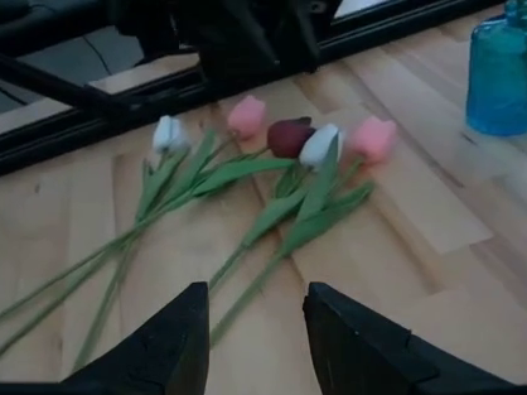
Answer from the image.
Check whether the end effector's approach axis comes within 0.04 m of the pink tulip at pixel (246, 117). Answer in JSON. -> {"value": true}
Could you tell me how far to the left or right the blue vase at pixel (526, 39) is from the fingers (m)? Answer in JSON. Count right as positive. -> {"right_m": 0.212}
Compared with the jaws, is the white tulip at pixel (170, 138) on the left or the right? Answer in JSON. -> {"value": "left"}
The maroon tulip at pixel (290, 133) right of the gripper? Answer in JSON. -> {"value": true}
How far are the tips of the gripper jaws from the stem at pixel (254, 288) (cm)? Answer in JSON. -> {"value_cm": 19.0}
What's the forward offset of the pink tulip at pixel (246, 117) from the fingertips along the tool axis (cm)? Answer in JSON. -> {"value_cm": 33.0}
